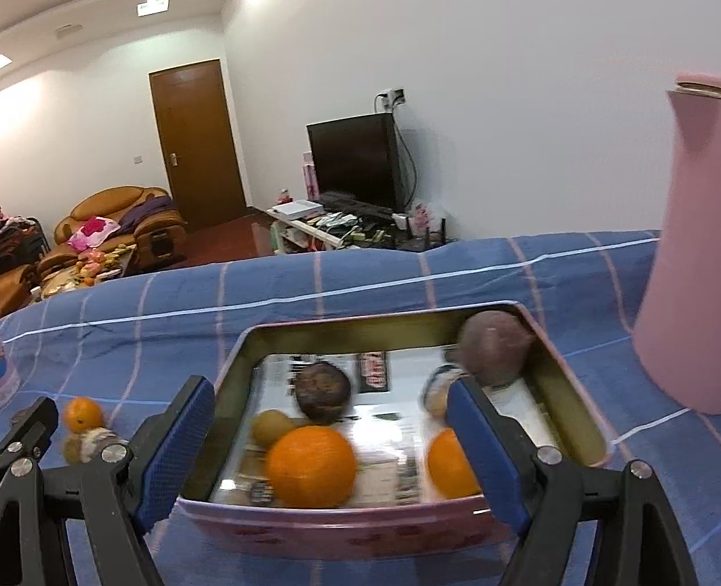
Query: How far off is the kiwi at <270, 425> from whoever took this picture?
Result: It's roughly 197mm from the lens.
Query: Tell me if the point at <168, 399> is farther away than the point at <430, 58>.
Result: No
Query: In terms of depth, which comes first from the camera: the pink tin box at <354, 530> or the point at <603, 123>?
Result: I'd say the pink tin box at <354, 530>.
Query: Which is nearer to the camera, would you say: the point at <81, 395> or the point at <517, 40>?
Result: The point at <81, 395>, it seems.
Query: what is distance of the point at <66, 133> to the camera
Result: The point at <66, 133> sits about 2739mm away.
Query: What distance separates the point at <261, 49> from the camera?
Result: Somewhere near 2573mm.
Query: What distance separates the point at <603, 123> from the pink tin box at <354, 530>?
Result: I get 1127mm.
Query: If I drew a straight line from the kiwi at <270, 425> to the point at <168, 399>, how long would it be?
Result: Approximately 117mm.
